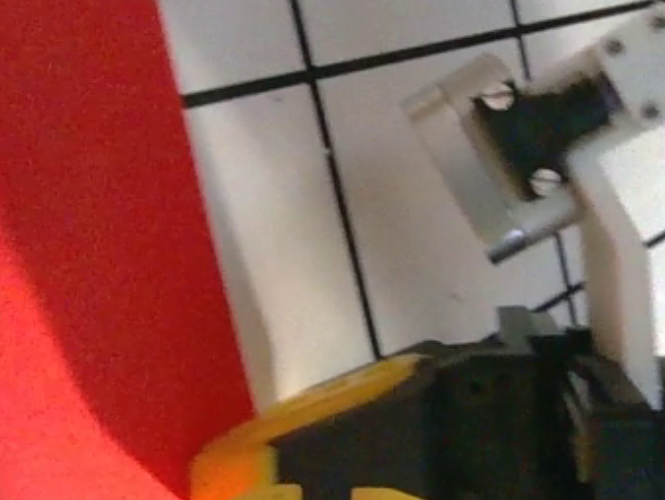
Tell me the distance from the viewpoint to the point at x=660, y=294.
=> 13.6 inches
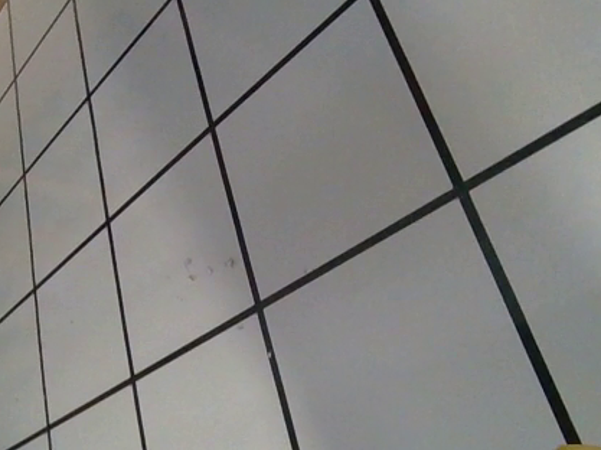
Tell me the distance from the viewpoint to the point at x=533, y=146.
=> 7.4 inches
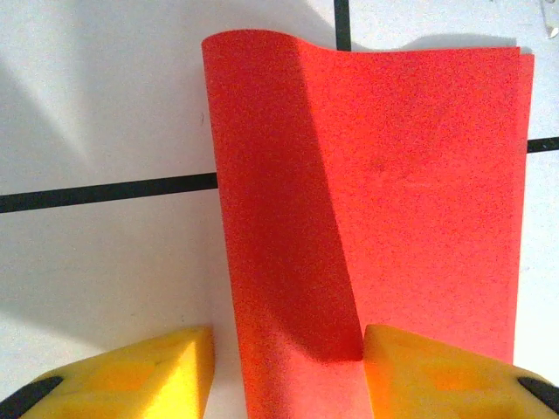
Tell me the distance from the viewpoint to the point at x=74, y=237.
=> 3.1 inches
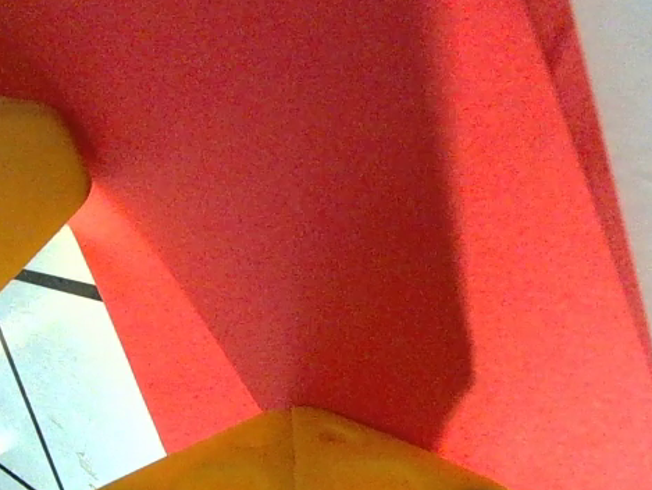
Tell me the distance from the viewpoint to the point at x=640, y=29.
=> 1.9 inches
